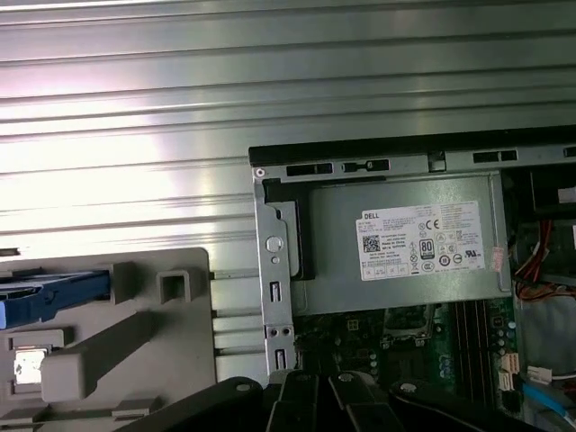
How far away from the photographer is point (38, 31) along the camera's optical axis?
37.8cm

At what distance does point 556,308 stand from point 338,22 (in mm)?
384

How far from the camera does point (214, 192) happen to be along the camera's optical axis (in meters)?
0.375

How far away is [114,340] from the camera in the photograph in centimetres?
28.4

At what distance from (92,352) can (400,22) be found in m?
0.424

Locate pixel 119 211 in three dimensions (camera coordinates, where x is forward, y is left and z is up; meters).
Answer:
(0.372, 0.177, 0.010)

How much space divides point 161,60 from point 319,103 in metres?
0.176

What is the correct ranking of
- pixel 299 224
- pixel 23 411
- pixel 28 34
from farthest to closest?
pixel 28 34 → pixel 23 411 → pixel 299 224

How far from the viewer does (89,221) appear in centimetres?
37.1

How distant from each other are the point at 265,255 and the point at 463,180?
131mm

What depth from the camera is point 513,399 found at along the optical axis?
0.352 metres

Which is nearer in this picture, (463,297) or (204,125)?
(463,297)

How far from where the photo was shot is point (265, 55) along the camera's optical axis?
381 millimetres

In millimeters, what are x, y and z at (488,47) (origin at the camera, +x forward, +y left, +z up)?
(385, -219, 190)

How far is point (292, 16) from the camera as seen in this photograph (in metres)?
0.383

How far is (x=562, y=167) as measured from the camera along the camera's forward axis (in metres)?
0.223

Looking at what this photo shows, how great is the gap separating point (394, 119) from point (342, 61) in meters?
0.084

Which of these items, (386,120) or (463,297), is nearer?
(463,297)

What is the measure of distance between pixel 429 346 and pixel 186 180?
30.2cm

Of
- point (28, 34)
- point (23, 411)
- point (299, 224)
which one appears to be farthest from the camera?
point (28, 34)

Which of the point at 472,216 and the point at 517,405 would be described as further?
the point at 517,405

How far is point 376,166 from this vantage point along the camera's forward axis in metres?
0.210

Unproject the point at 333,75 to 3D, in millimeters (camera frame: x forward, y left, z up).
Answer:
(381, -49, 156)
